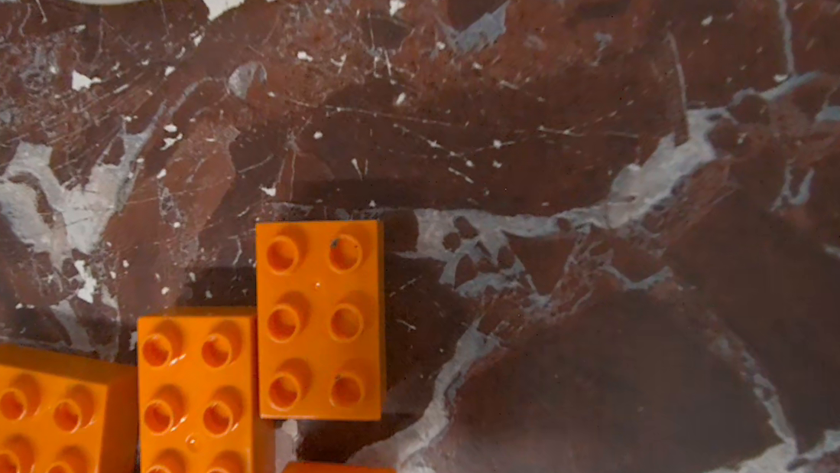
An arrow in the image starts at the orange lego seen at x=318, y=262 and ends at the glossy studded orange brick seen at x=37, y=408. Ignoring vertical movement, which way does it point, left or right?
Left.
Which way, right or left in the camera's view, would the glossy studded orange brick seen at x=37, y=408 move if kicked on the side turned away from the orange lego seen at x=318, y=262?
Right.
